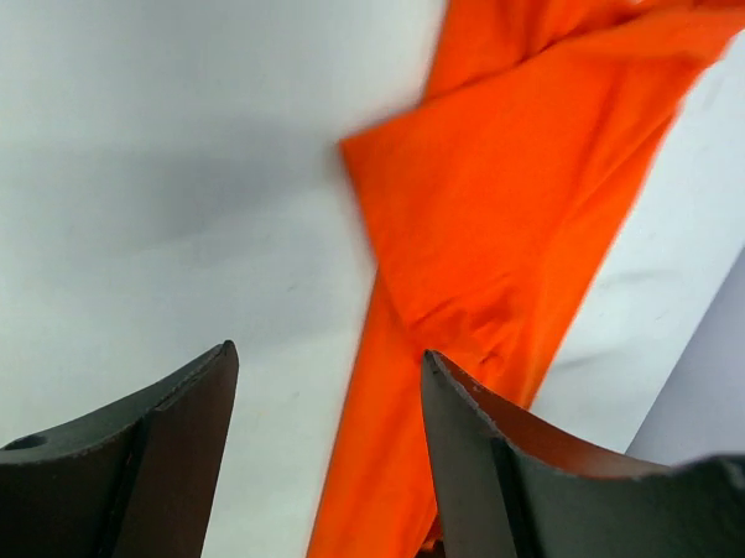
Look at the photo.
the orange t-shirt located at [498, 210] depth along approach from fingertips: 5.0 in
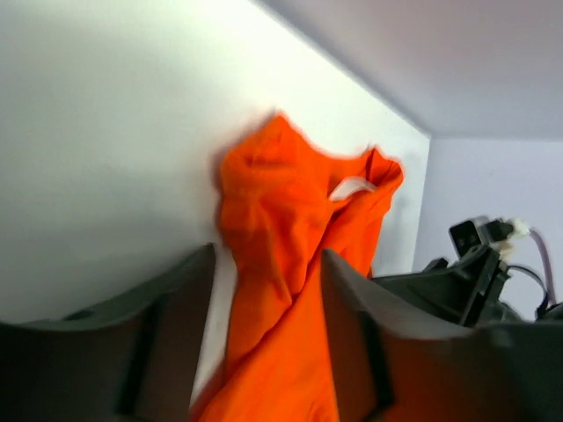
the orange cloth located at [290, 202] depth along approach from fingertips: 1.1 in
